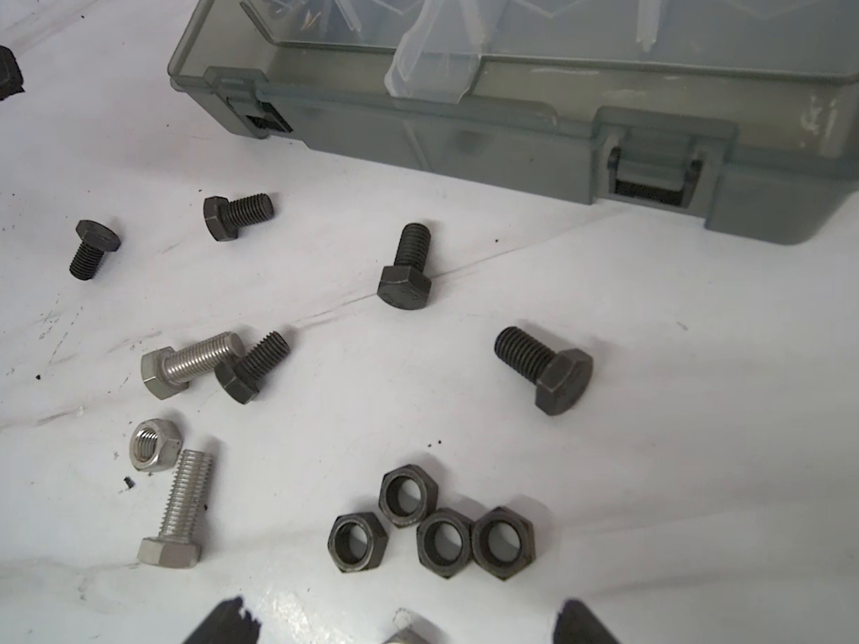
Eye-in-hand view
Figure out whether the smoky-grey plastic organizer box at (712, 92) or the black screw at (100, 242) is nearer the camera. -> Between the black screw at (100, 242) and the smoky-grey plastic organizer box at (712, 92), the lens is nearest to the smoky-grey plastic organizer box.
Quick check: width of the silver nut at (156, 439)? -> The width across the silver nut at (156, 439) works out to 2.8 centimetres.
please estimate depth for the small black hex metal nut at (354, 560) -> The image puts the small black hex metal nut at (354, 560) at a depth of 18.7 centimetres.
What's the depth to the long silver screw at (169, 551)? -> The long silver screw at (169, 551) has a depth from the camera of 20.8 centimetres.
